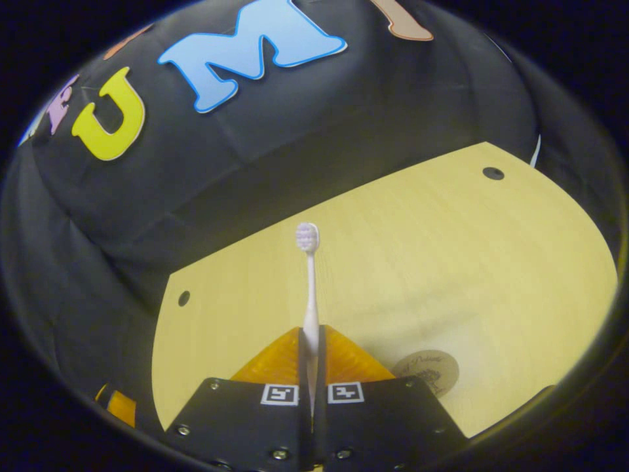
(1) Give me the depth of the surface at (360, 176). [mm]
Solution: about 496mm
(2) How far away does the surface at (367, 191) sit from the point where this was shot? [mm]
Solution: about 489mm
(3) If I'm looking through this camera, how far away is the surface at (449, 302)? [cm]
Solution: about 21.7cm
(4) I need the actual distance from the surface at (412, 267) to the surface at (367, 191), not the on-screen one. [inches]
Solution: about 10.3in
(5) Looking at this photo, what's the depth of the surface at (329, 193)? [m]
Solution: about 0.523m
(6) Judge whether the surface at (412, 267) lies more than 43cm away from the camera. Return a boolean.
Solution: false
